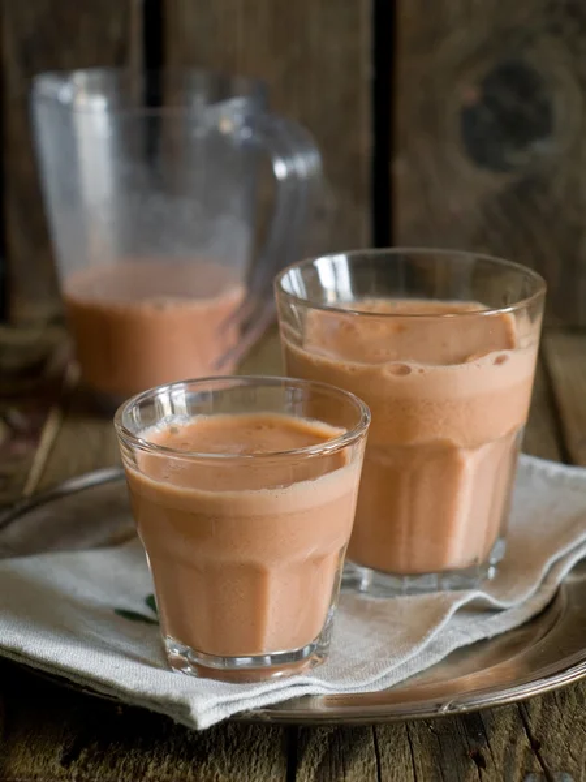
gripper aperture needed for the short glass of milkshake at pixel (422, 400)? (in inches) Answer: 3.5 inches
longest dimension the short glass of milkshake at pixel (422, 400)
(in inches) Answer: 5.0 inches
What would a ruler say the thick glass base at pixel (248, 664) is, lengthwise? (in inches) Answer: 2.1 inches
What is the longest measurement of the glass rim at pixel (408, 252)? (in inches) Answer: 4.0 inches
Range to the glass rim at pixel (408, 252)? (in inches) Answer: 30.0 inches
